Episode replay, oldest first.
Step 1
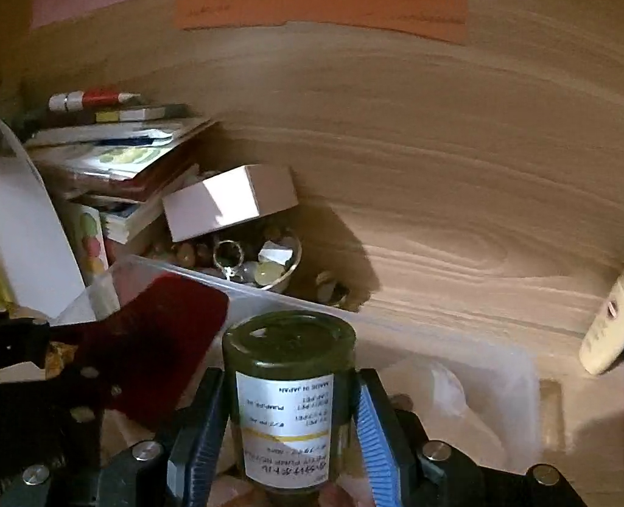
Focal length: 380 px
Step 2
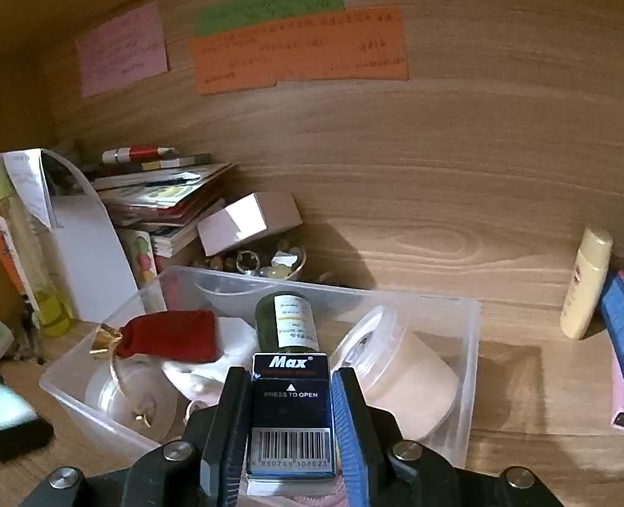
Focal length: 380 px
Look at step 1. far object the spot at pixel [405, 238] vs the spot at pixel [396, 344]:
the spot at pixel [405, 238]
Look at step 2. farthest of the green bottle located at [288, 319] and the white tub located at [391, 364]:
the green bottle
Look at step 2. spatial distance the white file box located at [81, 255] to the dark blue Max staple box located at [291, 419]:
32.8 centimeters
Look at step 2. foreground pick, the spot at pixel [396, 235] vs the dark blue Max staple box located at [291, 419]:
the dark blue Max staple box located at [291, 419]
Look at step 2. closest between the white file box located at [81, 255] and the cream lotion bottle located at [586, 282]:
the cream lotion bottle
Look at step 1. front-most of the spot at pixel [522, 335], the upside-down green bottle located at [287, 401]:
the upside-down green bottle located at [287, 401]
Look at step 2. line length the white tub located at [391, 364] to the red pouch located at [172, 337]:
14.5 centimeters
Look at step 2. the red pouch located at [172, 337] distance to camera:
23.7 centimeters
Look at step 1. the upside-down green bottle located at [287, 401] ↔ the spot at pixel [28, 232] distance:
24.4 centimeters
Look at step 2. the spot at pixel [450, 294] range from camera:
35.8 centimeters
